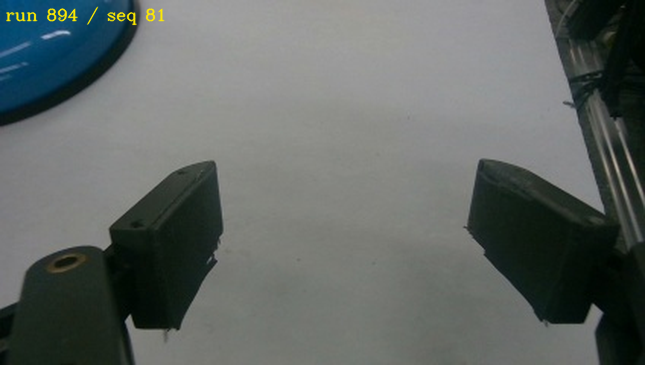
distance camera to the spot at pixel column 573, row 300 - 6.9 centimetres.
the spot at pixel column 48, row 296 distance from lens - 5.5 centimetres.
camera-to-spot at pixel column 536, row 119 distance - 15.9 centimetres.
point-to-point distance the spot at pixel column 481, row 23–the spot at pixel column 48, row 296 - 22.6 centimetres.
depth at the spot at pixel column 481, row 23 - 19.3 centimetres.
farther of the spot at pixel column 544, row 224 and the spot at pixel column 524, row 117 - The spot at pixel column 524, row 117.
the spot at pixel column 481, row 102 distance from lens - 16.4 centimetres.
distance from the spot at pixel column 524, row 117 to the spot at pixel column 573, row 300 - 11.5 centimetres.
